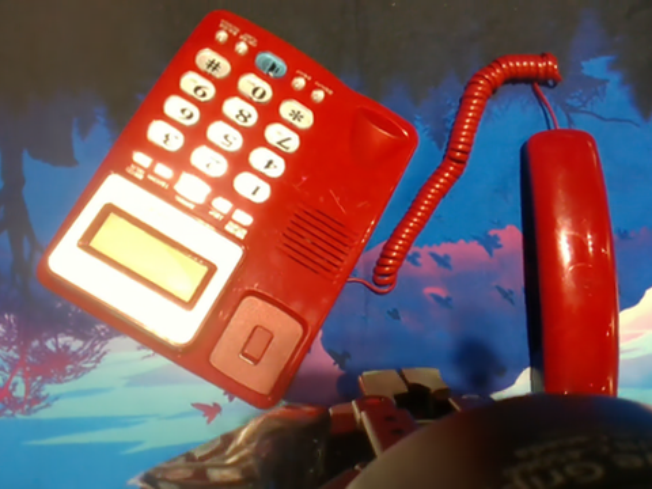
What distance is the spot at (444, 109) from the camera at in cm? Answer: about 42.7 centimetres
In this picture, how far from the camera is the spot at (21, 453) in cm? Answer: about 39.8 centimetres
How far is the spot at (21, 453) to the spot at (444, 109) in cm? Answer: about 36.6 centimetres
Let me know the depth of the spot at (606, 212). Answer in cm. Answer: about 40.0 centimetres
Depth of the spot at (2, 207) from the viewer in cm? Answer: about 40.4 centimetres
Give me the depth of the spot at (647, 256). Answer in cm. Answer: about 43.9 centimetres
what is distance of the spot at (512, 106) to the camera
Answer in cm. Answer: about 43.2 centimetres
Please tell me the depth of the spot at (10, 397) as seen from the camera. Answer in cm. Answer: about 39.9 centimetres
